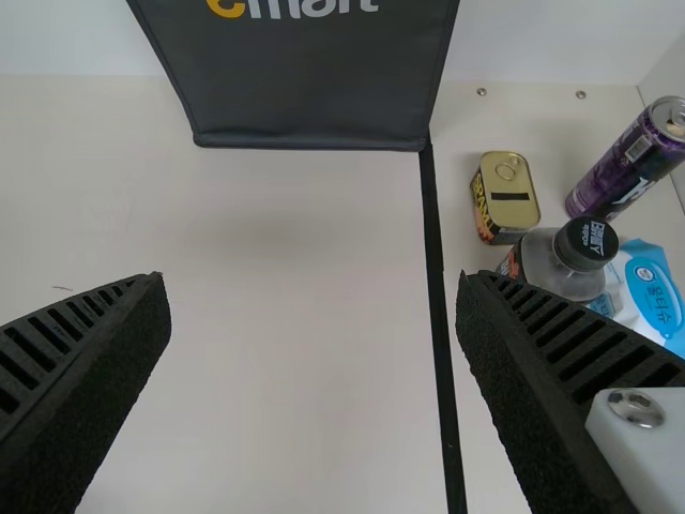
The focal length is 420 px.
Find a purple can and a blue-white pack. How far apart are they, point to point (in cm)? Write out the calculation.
Purple can: at (648, 152), depth ≈ 39.1 cm
Blue-white pack: at (640, 299), depth ≈ 41.1 cm
Gap across the image ≈ 14.0 cm
Depth gap = 41.1 - 39.1 = 2.0 cm
Distance = sqrt(gap across the image^2 + depth gap^2) = sqrt(14.0^2 + 2.0^2) = 14.1 cm
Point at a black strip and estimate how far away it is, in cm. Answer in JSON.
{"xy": [455, 487], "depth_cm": 38.6}
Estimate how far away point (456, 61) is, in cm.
59.0
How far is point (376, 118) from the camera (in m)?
0.509
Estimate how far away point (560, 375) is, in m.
0.075
